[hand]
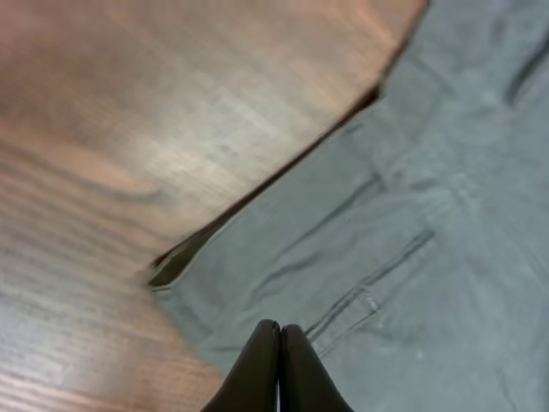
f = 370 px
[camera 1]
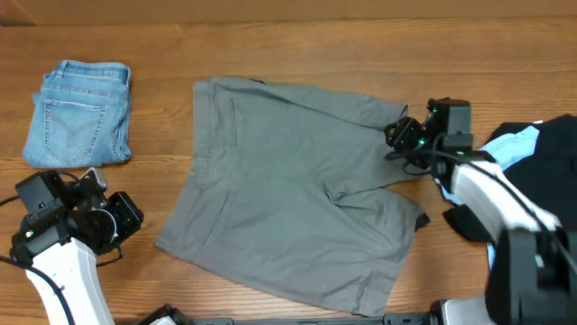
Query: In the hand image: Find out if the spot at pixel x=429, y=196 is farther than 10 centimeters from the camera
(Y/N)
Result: Y
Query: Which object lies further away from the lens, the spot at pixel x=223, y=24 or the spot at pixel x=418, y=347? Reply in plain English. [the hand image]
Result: Between the spot at pixel x=223, y=24 and the spot at pixel x=418, y=347, the greater distance from the camera belongs to the spot at pixel x=418, y=347.
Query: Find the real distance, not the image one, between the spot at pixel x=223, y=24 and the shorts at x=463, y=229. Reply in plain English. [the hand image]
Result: The shorts at x=463, y=229 lies at a distance from the spot at pixel x=223, y=24 of about 23.1 centimeters.
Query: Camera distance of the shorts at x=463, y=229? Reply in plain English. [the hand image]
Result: From the lens, the shorts at x=463, y=229 is about 29.0 centimeters away.
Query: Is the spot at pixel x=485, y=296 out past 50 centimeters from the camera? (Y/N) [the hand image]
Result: N
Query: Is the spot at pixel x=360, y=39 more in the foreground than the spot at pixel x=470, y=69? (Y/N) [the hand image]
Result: Y
